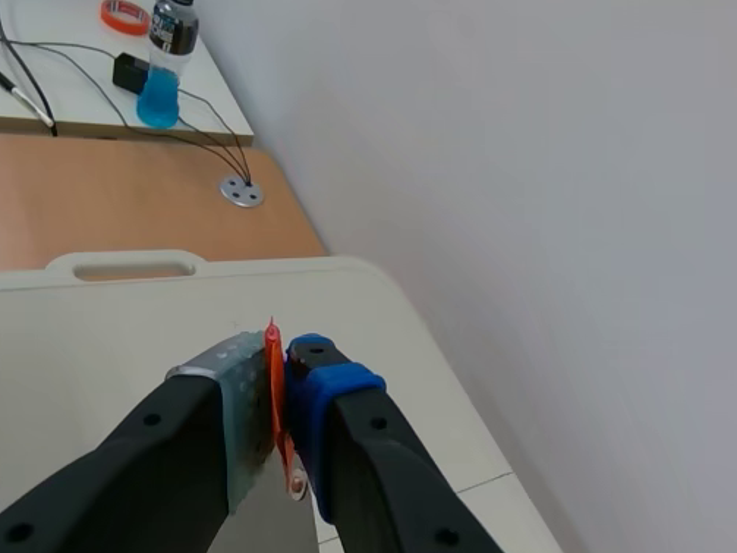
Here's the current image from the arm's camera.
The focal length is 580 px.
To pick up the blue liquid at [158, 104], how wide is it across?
6 cm
